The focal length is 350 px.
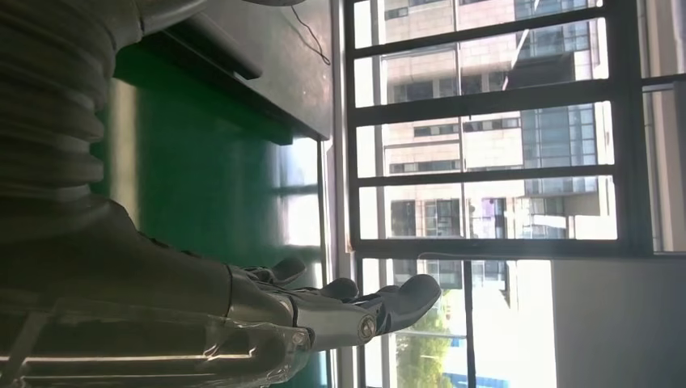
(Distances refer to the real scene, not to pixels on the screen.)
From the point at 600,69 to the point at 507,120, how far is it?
561mm

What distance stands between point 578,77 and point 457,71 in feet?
2.356

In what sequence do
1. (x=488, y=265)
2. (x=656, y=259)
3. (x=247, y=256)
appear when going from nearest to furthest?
(x=247, y=256) → (x=656, y=259) → (x=488, y=265)

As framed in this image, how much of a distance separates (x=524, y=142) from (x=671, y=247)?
2.959 ft

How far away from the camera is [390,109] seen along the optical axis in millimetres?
2582

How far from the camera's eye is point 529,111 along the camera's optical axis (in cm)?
218.5

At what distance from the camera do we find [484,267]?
2.227m

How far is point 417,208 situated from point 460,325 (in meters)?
0.816

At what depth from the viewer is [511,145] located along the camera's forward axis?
221.2cm

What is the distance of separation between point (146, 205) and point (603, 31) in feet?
8.672

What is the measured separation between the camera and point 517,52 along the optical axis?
7.383 feet

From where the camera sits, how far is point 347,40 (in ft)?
9.102

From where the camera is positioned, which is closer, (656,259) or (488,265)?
(656,259)

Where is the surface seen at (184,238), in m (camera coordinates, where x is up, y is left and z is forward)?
(-0.044, 0.173, 0.382)

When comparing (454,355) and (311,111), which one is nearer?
(311,111)

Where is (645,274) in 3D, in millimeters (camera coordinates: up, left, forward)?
(-355, -1421, 1614)

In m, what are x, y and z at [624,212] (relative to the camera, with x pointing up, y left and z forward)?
(-0.076, -1.510, 1.843)

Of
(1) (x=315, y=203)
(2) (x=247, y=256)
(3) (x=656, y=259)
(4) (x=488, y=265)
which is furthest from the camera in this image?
(4) (x=488, y=265)

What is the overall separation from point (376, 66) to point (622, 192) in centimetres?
178.1

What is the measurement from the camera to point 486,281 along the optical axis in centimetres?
221.3

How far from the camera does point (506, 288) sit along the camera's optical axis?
84.68 inches

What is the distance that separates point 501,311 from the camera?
2.161 meters
